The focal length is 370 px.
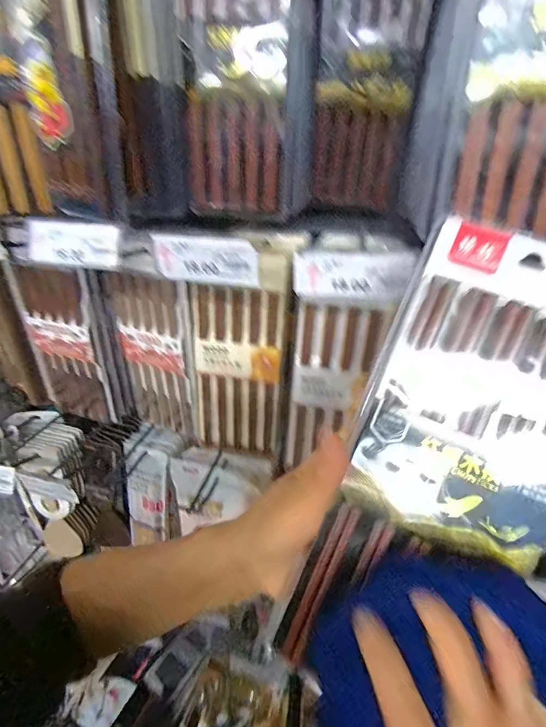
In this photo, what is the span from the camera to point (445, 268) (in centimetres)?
23.1

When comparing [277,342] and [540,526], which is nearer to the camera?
[540,526]

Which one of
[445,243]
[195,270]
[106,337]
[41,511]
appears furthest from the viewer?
[41,511]

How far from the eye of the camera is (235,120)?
39.6 cm

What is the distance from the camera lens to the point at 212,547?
262mm

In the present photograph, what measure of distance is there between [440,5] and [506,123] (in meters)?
0.222

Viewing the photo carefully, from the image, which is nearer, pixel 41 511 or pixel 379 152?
pixel 379 152

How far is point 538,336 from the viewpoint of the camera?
0.686 feet

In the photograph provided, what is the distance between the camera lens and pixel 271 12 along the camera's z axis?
35.4 centimetres

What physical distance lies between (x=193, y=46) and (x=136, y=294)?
27.6 cm

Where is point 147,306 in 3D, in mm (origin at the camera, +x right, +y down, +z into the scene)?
(-170, -77, 504)

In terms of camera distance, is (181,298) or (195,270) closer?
(195,270)

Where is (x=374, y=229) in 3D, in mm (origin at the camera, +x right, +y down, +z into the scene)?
(139, -183, 508)

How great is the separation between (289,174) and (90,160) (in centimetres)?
20.7

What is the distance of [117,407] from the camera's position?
613mm

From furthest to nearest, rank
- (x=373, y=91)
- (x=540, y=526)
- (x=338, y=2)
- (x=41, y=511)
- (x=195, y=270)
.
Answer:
(x=41, y=511) → (x=373, y=91) → (x=338, y=2) → (x=195, y=270) → (x=540, y=526)

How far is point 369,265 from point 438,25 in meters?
0.311

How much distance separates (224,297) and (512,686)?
39.8 centimetres

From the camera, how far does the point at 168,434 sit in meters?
0.675

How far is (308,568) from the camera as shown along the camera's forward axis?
231 mm

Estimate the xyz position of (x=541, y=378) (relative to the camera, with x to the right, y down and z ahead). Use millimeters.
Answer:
(150, 8, 209)

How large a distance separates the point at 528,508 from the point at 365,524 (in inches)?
3.43

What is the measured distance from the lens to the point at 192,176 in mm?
437
